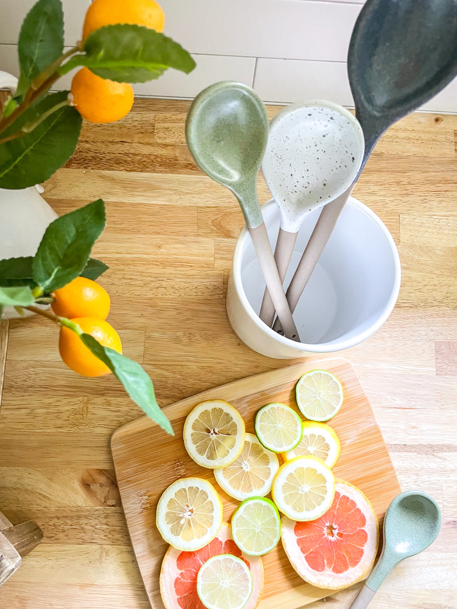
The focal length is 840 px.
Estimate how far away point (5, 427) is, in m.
0.753
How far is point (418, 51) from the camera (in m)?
0.564
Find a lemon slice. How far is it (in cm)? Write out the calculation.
Pixel: (189, 514)
Opposite edges: (181, 549), (198, 478)
Size in pixels = sqrt((198 - 181)^2 + (549 - 478)^2) = 73 px
True size: about 6.4 cm
Depth = focal length * true size / size in pixels = 840 * 6.4 / 73 = 73.6 cm
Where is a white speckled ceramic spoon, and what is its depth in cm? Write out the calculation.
Pixel: (307, 169)
Opposite edges: (261, 317), (329, 102)
Size in pixels = sqrt((329 - 261)^2 + (317 - 102)^2) = 225 px
True size: about 15.3 cm
Depth = focal length * true size / size in pixels = 840 * 15.3 / 225 = 57.1 cm
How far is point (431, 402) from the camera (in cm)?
78.5
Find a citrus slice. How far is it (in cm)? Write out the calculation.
Pixel: (334, 541)
Opposite edges: (303, 578), (368, 501)
Size in pixels = sqrt((368 - 303)^2 + (578 - 501)^2) = 101 px
True size: about 8.9 cm
Depth = focal length * true size / size in pixels = 840 * 8.9 / 101 = 74.0 cm
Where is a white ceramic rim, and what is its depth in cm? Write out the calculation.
Pixel: (322, 345)
Opposite edges: (244, 305), (401, 276)
Size in pixels = sqrt((401 - 244)^2 + (305 - 276)^2) = 160 px
True size: about 12.1 cm
Depth = focal length * true size / size in pixels = 840 * 12.1 / 160 = 63.5 cm
